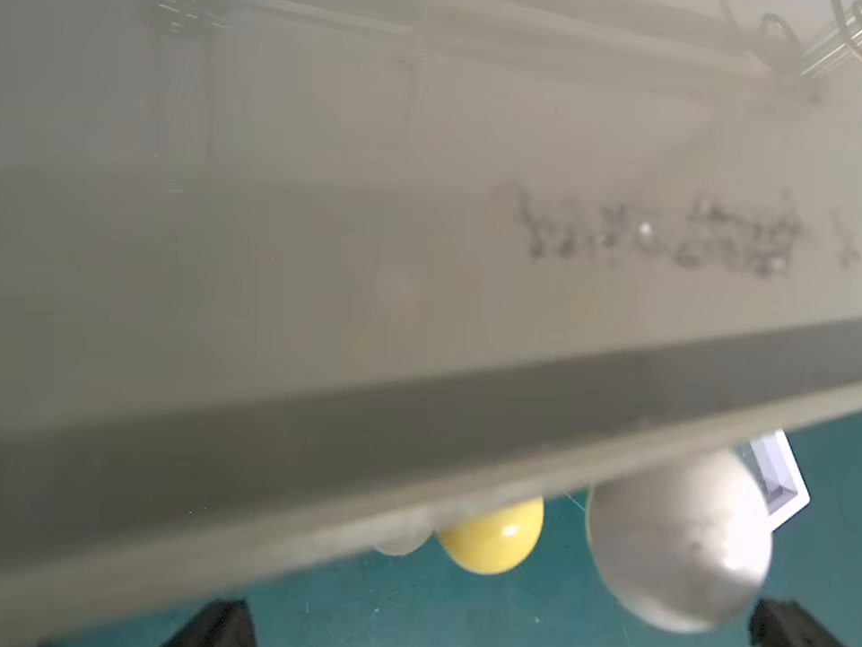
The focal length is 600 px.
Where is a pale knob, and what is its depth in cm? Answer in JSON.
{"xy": [676, 549], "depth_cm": 8.9}
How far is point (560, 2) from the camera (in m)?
0.076
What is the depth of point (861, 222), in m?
0.090
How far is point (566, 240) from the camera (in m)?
0.065
